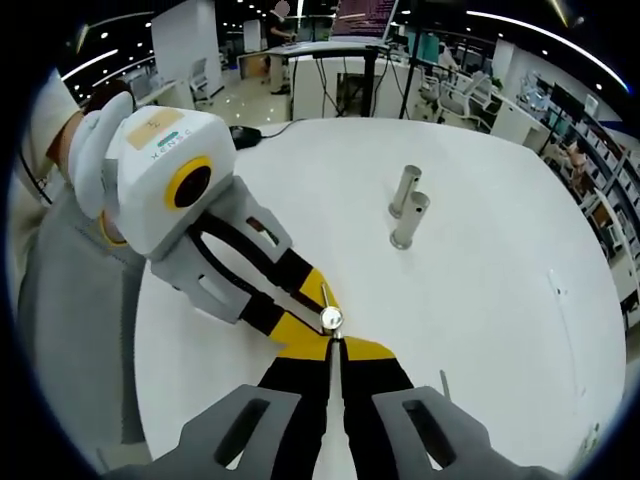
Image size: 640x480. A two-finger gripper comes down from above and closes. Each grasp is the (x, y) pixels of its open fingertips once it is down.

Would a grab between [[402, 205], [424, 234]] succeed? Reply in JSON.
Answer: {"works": true}

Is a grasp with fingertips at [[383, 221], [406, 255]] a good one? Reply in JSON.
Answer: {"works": false, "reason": "misses"}

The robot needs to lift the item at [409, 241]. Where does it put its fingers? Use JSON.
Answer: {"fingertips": [[390, 210], [428, 229]]}

